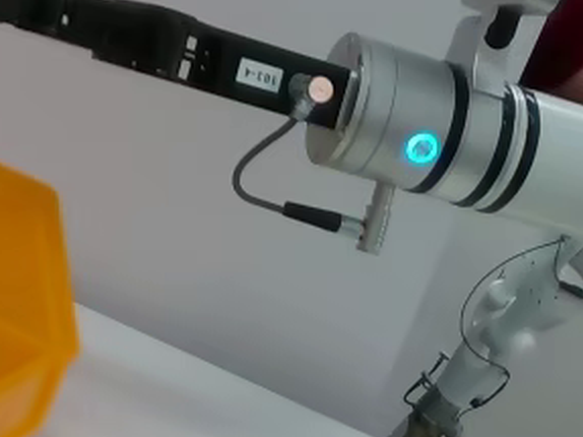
For pixel (70, 116) versus pixel (561, 381), closer to the camera is pixel (70, 116).
In the comparison between pixel (299, 289) and pixel (151, 399), the closer to the camera is pixel (151, 399).
The Euclidean distance from pixel (151, 399) to pixel (561, 381) measures one hundred fifty-five centimetres.
Pixel (533, 289) and pixel (283, 242) are one hundred seventeen centimetres apart.
Of the pair pixel (283, 242) and pixel (533, 289), the one farther out is pixel (533, 289).
Straight-line distance, pixel (171, 196) to pixel (70, 116): eight centimetres.
